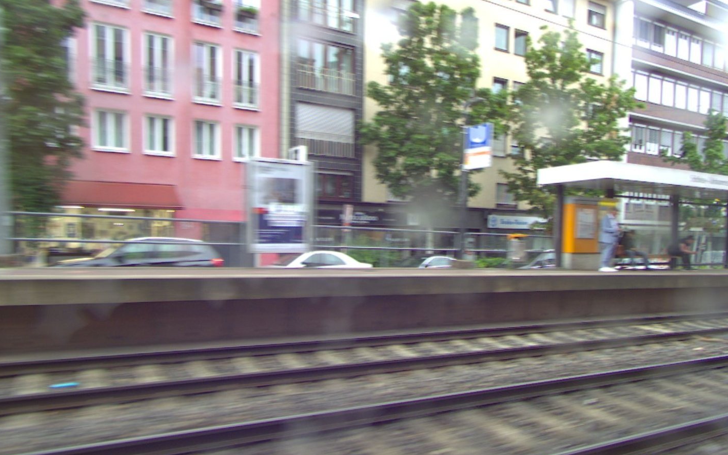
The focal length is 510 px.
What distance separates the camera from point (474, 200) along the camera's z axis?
90.2 feet

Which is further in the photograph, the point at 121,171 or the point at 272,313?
the point at 121,171

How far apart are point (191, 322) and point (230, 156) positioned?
43.6ft

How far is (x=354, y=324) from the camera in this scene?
381 inches

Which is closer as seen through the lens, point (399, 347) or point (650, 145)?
point (399, 347)

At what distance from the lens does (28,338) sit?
6860 millimetres

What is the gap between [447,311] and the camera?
10.9m

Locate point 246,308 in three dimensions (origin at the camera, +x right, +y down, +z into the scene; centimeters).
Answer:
(-204, 134, 855)

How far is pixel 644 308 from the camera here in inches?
564

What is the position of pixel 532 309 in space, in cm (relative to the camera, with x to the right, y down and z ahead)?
(400, 189, 1229)

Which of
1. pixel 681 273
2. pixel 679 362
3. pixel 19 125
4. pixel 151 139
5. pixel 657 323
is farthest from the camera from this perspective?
pixel 151 139

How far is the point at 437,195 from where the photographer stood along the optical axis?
2149cm

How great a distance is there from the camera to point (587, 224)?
15.3 m

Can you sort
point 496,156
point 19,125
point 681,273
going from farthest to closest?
1. point 496,156
2. point 681,273
3. point 19,125

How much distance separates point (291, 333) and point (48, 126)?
1014cm

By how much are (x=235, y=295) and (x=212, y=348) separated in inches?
43.6

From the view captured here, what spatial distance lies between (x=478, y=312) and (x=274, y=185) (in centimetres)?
522

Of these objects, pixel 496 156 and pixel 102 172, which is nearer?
pixel 102 172

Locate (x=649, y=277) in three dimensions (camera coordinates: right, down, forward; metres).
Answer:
(7.42, 1.28, 13.68)

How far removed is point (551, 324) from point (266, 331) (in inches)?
228

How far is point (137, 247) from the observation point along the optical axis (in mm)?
9031

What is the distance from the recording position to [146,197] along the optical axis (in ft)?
57.3

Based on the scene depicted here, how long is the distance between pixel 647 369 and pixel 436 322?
4343mm
